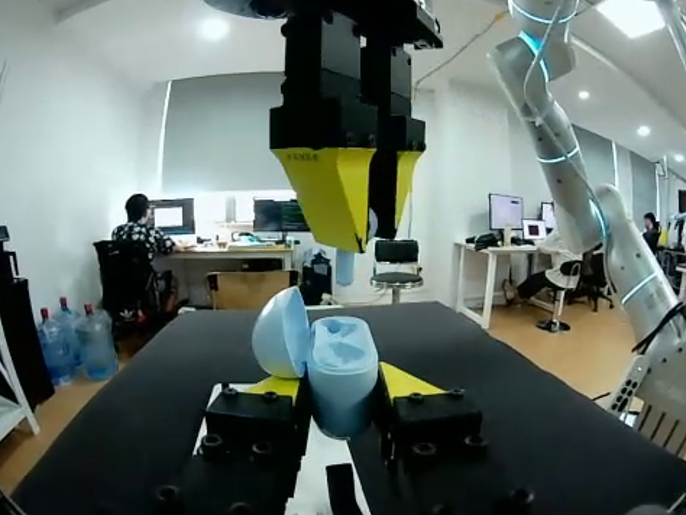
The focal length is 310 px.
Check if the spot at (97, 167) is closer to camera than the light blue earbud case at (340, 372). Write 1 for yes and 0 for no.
0

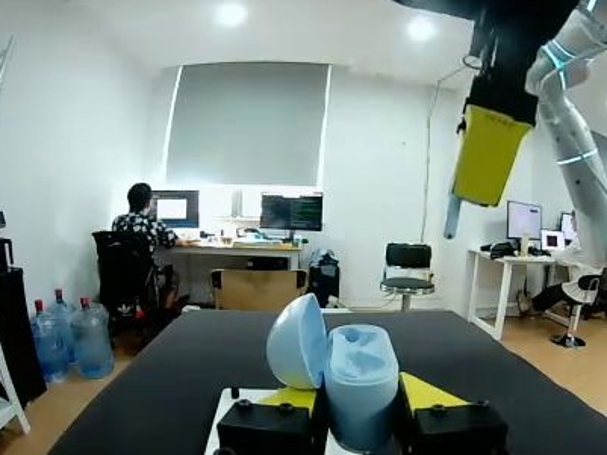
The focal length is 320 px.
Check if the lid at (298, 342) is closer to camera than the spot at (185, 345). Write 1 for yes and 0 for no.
1

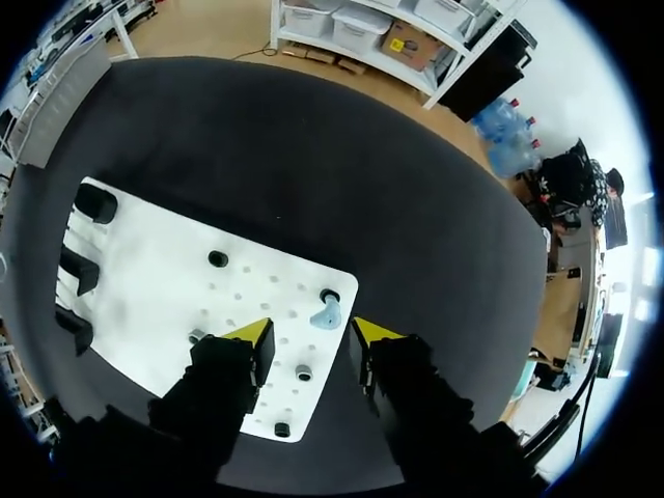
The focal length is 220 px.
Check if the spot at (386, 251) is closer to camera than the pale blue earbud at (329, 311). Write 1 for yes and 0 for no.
0

